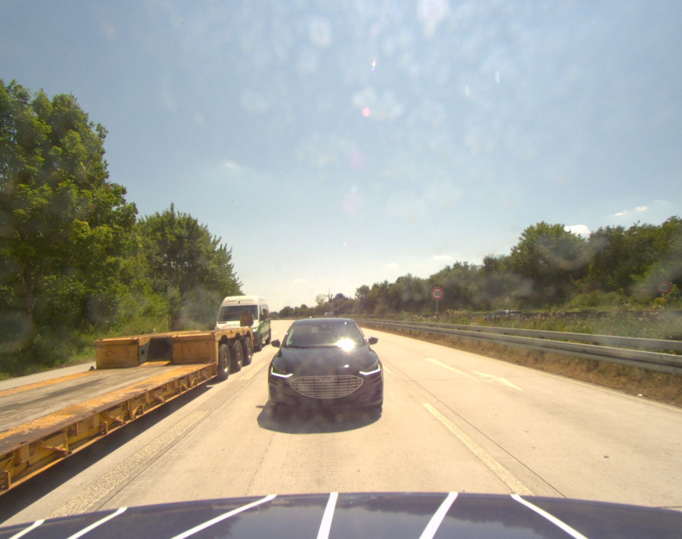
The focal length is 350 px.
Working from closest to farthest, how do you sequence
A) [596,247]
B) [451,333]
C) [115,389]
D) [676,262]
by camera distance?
[115,389], [451,333], [676,262], [596,247]

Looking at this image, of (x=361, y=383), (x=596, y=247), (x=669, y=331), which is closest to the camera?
(x=361, y=383)

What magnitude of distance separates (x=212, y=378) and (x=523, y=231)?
1606 inches

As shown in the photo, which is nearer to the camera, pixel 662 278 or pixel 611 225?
pixel 662 278

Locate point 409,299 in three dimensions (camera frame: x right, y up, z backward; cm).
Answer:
(1427, -652, -7367)

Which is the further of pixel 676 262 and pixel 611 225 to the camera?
pixel 611 225

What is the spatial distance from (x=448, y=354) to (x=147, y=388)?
10.4 meters

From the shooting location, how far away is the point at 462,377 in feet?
27.9

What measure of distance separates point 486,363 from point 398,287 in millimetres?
68074

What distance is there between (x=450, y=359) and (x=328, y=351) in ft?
22.4

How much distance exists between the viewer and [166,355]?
8.13 m

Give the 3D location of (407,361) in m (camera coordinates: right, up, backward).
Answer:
(2.20, -3.07, -11.42)

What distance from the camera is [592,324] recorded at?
969cm

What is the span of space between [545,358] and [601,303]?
22771 millimetres

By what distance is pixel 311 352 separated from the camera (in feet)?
23.2

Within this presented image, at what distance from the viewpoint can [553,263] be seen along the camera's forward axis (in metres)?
35.1

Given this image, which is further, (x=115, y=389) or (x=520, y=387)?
(x=520, y=387)

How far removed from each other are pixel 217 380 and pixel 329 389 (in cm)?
443

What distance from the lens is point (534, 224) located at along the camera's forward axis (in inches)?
1585

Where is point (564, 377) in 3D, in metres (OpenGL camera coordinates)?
(5.06, -2.46, -7.81)

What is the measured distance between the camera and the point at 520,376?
27.4ft

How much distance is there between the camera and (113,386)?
19.7ft

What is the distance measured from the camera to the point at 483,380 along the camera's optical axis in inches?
315
